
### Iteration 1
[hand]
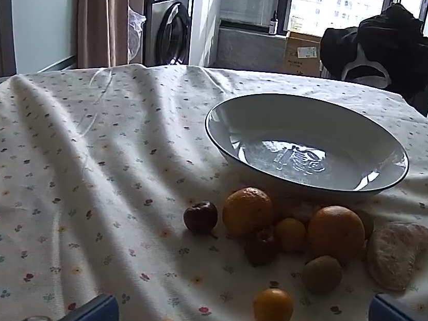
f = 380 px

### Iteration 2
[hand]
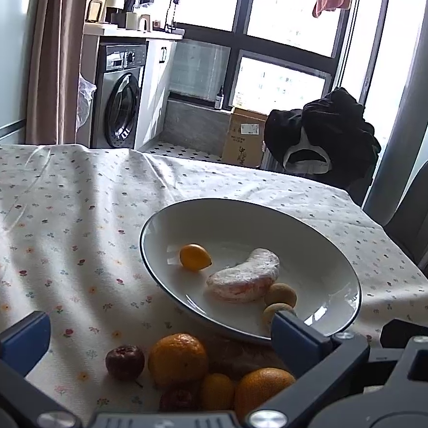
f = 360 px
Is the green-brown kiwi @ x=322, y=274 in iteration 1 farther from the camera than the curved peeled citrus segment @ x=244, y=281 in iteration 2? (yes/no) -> No.
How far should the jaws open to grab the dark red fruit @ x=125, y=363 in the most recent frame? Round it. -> 1 inch.
